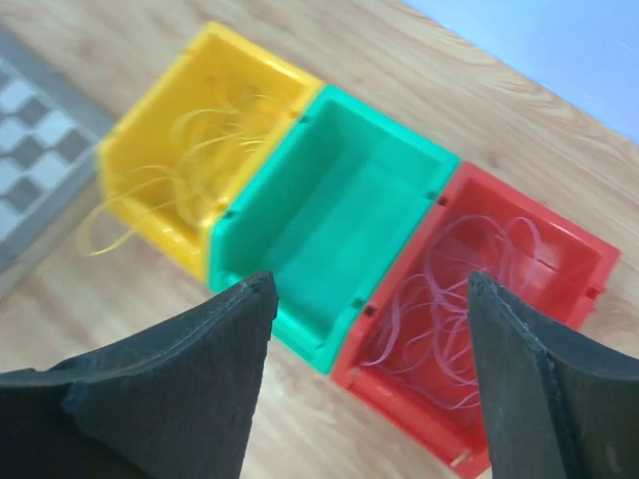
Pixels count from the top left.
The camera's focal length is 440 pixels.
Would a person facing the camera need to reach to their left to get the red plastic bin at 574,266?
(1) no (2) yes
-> (2)
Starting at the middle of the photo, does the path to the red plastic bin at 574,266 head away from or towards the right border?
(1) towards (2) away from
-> (1)
